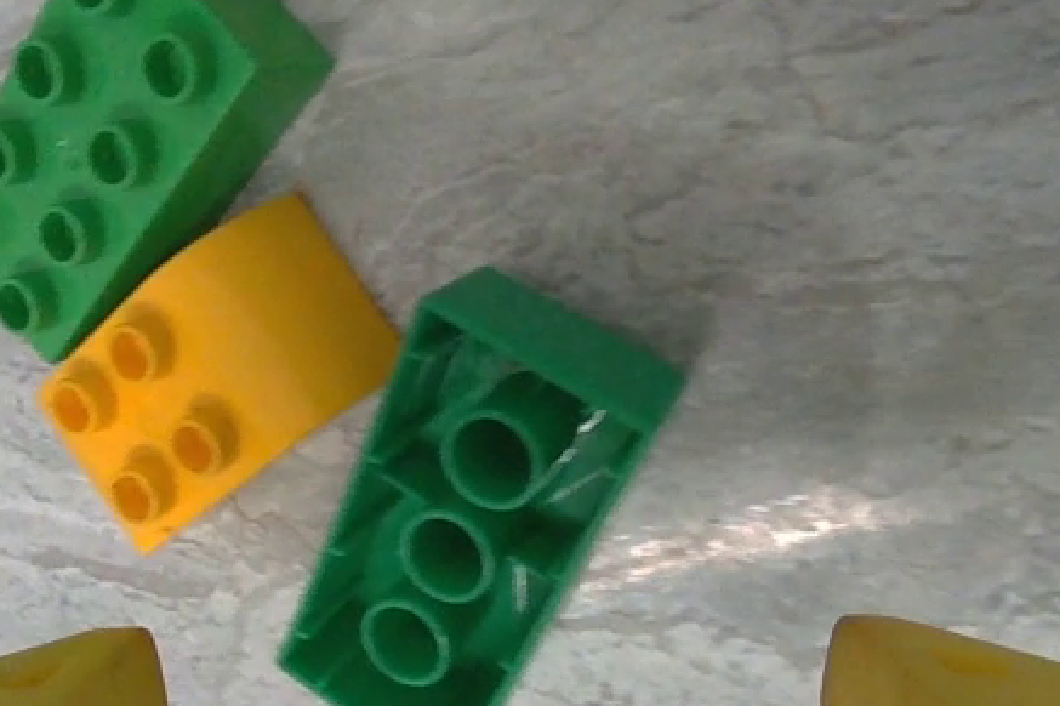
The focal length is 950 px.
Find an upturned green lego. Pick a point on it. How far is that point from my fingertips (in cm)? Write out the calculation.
Where the fingertips would meet: pixel (496, 672), depth ~ 9.3 cm
Upturned green lego: pixel (479, 520), depth ~ 12.0 cm
Ahead = object depth - fingertip depth = 12.0 - 9.3 = 2.7 cm
Right of the fingertips ~ -0.2 cm
Down from the fingertips ~ -0.9 cm
Straight-line distance = sqrt(ahead**2 + right**2 + down**2) = sqrt(2.7**2 + (-0.2)**2 + (-0.9)**2) = 2.9 cm
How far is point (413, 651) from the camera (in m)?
0.13
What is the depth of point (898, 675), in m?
0.08
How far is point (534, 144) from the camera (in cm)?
12.6
